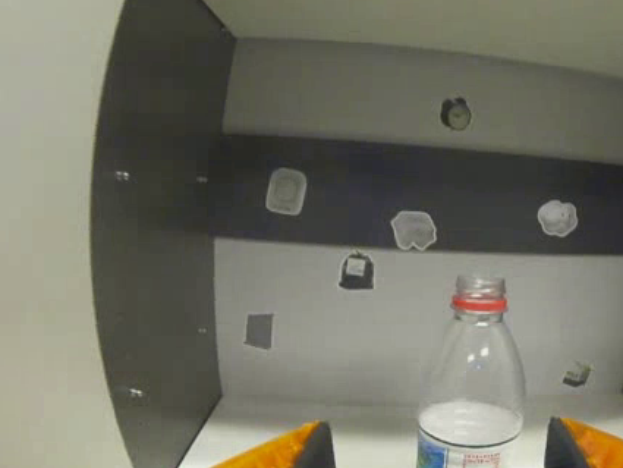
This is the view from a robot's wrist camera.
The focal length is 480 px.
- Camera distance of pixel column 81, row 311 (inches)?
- 7.8 in
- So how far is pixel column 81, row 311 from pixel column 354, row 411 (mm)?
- 351 mm
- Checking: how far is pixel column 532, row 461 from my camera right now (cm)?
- 34.6 cm
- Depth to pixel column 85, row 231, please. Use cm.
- 20.2 cm
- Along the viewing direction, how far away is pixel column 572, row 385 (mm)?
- 460 mm
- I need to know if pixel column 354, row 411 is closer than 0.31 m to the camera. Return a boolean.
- False
